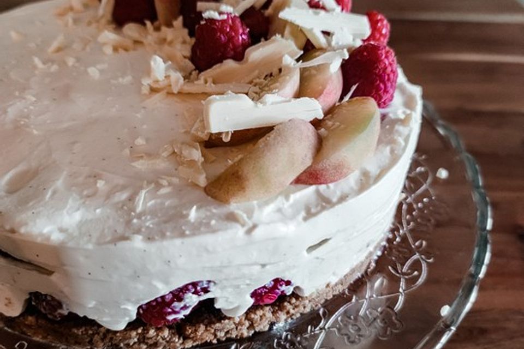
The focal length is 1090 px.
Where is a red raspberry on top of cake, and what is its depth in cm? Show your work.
Position in the image: (219, 41)
Endpoints: (191, 59), (245, 24)
Apparent span = sqrt((245 - 191)**2 + (59 - 24)**2) = 64 px
True span ~ 2.5 cm
Distance from the camera = focal length * true span / apparent span = 1090 * 2.5 / 64 = 42.6 cm
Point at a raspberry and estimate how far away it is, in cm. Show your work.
Position in the image: (174, 304)
Endpoints: (142, 319), (213, 284)
Apparent span = sqrt((213 - 142)**2 + (319 - 284)**2) = 79 px
True span ~ 2.8 cm
Distance from the camera = focal length * true span / apparent span = 1090 * 2.8 / 79 = 38.6 cm
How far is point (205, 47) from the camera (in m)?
0.423
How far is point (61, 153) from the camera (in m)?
0.394
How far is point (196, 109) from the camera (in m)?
0.416
